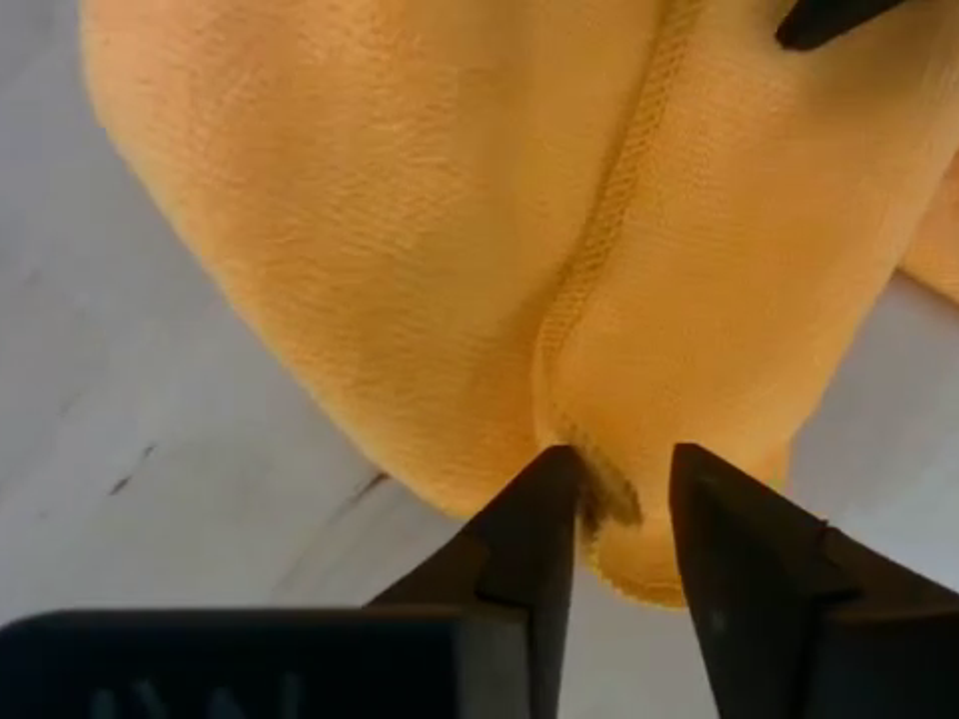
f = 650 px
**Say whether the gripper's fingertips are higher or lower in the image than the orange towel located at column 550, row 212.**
Lower.

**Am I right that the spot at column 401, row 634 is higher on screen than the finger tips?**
No.

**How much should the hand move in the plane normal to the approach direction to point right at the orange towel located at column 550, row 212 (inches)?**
0.5 in left, 1.6 in up.

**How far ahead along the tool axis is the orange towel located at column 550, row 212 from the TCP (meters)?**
Approximately 0.024 m.

